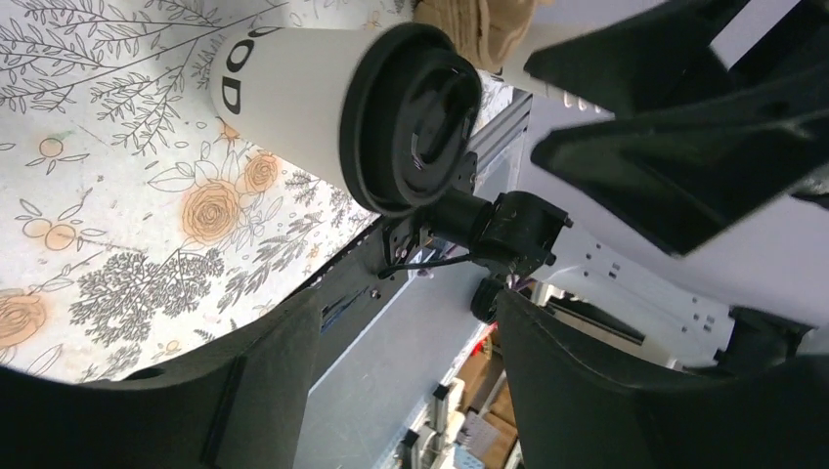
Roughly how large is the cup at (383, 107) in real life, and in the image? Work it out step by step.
Real size ≈ 12.9 cm
Endpoints: (250, 30), (463, 154)
Size in the image = √((463 − 250)² + (154 − 30)²) = 246 px
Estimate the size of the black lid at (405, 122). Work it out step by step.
Real size ≈ 8.4 cm
Endpoints: (374, 211), (438, 31)
Size in the image = √((438 − 374)² + (211 − 31)²) = 191 px
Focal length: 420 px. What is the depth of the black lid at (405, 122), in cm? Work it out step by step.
Distance from the camera = focal length × real size ÷ size in the image = 420 × 8.4 ÷ 191 = 18.5 cm
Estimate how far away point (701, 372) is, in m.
0.415
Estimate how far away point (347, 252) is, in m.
0.402
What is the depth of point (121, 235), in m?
0.217
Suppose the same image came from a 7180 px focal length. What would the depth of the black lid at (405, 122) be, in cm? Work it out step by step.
Distance from the camera = focal length × real size ÷ size in the image = 7180 × 8.4 ÷ 191 = 315.8 cm
